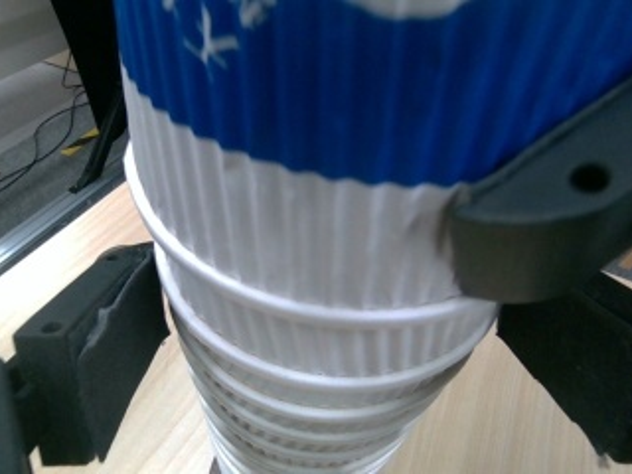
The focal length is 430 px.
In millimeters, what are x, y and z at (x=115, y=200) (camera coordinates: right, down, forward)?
(-228, -42, 474)

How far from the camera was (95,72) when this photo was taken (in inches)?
50.73

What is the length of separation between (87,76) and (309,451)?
4.884 ft

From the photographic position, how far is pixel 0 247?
1147 mm

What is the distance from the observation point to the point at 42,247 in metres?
0.417

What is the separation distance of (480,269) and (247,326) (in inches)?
1.35

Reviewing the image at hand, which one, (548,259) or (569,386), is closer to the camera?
(548,259)

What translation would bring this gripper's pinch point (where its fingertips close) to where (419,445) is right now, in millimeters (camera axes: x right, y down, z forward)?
(75, 150, 213)

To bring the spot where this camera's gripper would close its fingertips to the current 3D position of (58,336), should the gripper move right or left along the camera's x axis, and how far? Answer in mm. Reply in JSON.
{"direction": "left", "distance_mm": 41}

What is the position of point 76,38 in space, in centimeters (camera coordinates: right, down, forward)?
(-69.6, -57.7, 119.6)

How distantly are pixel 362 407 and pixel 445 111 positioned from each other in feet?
0.180

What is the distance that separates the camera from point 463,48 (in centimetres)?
4.2

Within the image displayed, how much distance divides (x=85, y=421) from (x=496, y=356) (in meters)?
0.383

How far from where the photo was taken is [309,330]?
2.39 inches

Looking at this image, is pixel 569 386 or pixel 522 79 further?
pixel 569 386

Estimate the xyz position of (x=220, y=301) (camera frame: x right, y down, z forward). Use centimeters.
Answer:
(-1.4, 1.0, 6.3)

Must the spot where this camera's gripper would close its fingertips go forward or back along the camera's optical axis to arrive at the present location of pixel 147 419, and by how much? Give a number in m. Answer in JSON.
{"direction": "forward", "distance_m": 0.204}

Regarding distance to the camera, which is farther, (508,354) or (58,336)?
(508,354)

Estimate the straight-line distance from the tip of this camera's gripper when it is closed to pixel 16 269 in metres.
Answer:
0.408

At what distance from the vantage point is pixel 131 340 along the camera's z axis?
0.261 feet

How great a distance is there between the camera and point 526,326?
0.264ft

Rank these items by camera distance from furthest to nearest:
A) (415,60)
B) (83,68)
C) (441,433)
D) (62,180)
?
(62,180) → (83,68) → (441,433) → (415,60)

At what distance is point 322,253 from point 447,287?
0.018 metres

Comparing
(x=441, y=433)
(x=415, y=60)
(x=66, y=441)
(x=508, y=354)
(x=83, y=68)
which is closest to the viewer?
(x=415, y=60)

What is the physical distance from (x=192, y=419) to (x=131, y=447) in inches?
1.83

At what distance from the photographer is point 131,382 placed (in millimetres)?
81

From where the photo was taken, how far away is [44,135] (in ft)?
5.075
